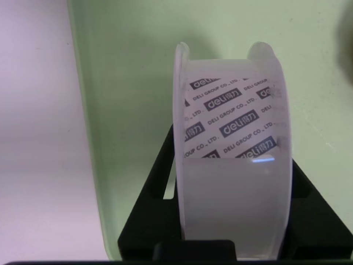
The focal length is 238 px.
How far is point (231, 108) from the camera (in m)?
0.081
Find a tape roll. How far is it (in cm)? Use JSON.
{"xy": [234, 154], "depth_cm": 7.5}
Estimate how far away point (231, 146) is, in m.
0.076
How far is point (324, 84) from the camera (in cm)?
17.1
